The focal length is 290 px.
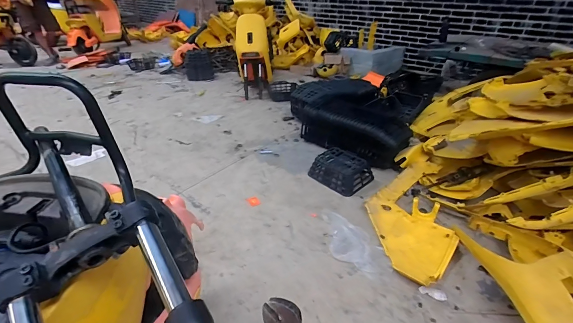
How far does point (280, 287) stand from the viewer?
3.404ft

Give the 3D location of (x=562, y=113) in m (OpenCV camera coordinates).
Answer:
(1.299, -0.225, 1.389)

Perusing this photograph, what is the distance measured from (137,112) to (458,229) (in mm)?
2443

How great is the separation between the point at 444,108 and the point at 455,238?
1.248m

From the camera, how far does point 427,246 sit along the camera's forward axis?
1.226 metres

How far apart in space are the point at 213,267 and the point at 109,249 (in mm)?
796

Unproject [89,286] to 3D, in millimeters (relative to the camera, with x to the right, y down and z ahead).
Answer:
(-275, 174, 412)

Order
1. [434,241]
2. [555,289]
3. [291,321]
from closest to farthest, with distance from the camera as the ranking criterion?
1. [291,321]
2. [555,289]
3. [434,241]

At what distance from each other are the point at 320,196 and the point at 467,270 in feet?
2.333

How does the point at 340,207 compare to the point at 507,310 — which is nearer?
the point at 507,310

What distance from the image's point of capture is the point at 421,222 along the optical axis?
1.325m

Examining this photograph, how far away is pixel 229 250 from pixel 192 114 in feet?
5.470

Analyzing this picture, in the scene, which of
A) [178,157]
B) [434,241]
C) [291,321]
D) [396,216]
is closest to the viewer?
[291,321]

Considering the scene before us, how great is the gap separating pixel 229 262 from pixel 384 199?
0.834 meters

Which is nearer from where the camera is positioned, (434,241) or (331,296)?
(331,296)

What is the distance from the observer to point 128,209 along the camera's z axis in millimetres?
372

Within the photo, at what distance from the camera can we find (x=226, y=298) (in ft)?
3.371

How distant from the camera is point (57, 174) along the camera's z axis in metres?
0.477

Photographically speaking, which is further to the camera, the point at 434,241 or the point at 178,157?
the point at 178,157

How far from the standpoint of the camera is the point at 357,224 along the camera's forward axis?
1382mm

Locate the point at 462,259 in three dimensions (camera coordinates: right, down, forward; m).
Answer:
(0.715, 0.397, 1.202)

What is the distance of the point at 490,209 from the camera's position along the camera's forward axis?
136.4 centimetres

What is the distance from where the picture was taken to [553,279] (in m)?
0.928
